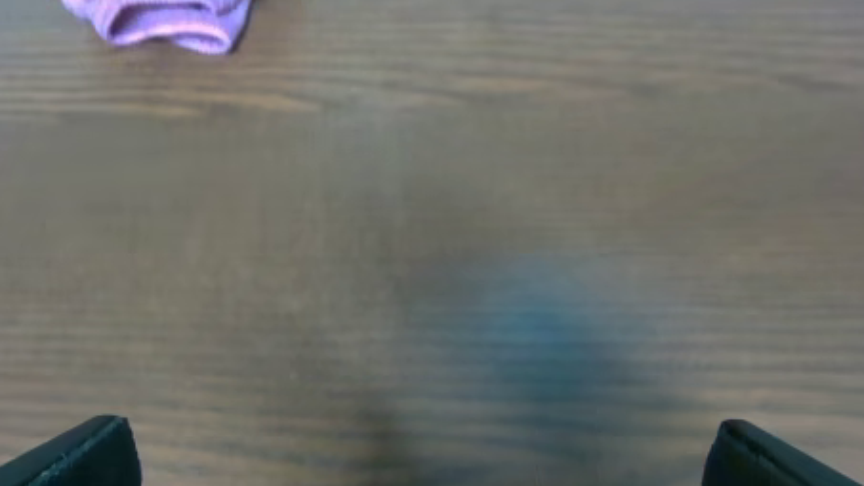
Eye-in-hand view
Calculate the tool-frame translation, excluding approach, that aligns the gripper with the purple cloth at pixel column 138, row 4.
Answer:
left: 6.1 inches, up: 1.4 inches
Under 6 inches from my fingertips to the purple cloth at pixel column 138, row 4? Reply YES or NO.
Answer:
NO
